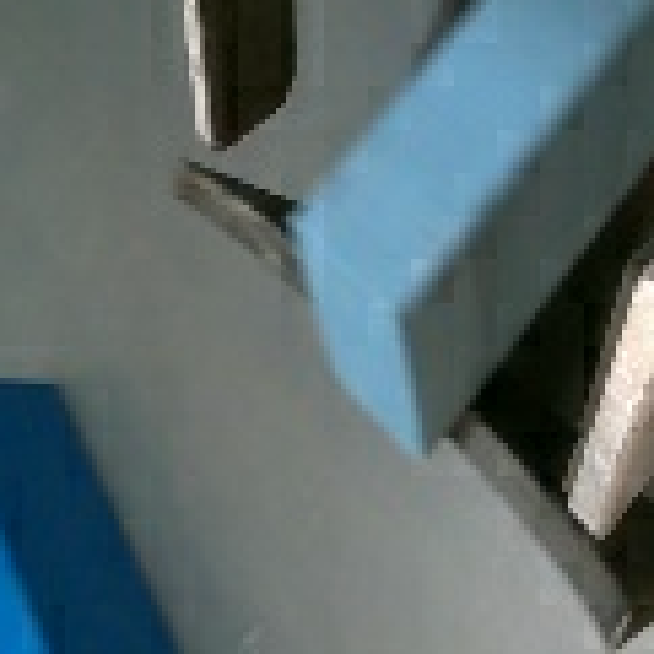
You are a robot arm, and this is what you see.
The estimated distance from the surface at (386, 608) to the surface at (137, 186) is 5.8 inches.
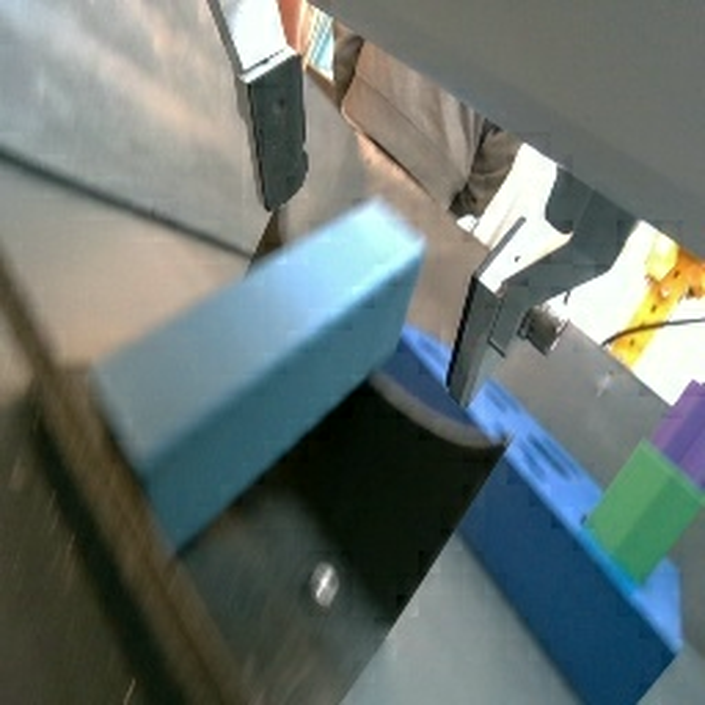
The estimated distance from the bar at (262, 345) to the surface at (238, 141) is 13.4 inches.
